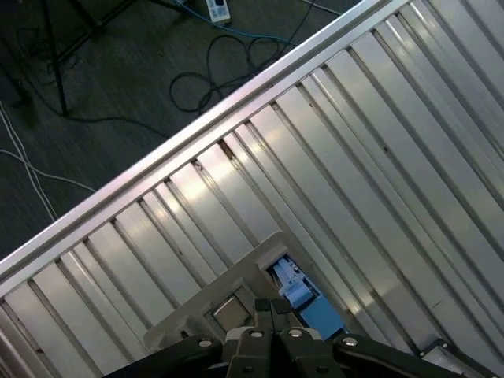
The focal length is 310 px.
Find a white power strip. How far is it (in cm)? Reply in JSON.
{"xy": [219, 13], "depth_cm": 122.0}
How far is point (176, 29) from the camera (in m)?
1.22
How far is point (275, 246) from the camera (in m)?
0.36
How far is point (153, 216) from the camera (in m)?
0.38
